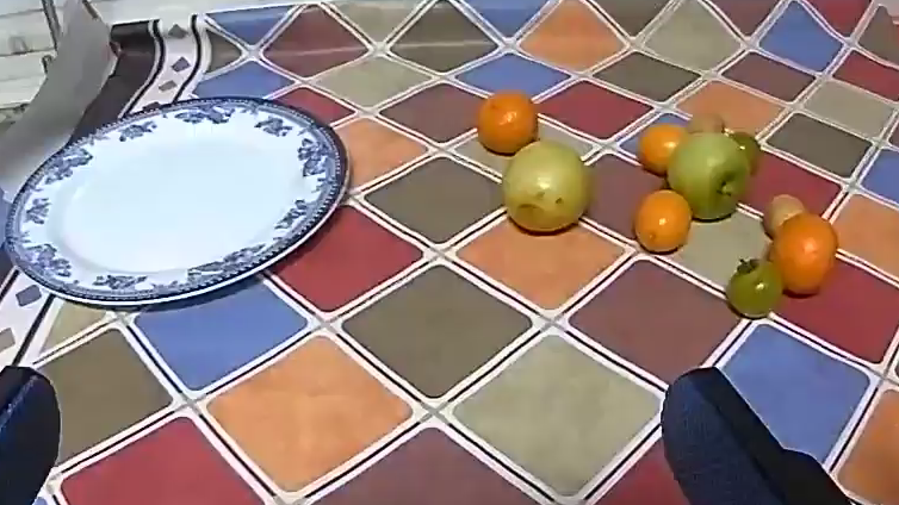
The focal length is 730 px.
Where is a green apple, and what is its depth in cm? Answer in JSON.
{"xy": [710, 175], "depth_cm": 36.9}
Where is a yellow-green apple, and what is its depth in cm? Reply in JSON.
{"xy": [545, 187], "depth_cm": 37.4}
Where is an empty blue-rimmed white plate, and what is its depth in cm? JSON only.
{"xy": [179, 203], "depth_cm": 44.7}
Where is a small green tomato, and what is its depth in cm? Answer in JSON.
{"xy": [754, 288], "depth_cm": 31.4}
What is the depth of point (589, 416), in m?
0.29
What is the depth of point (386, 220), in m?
0.42
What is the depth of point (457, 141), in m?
0.48
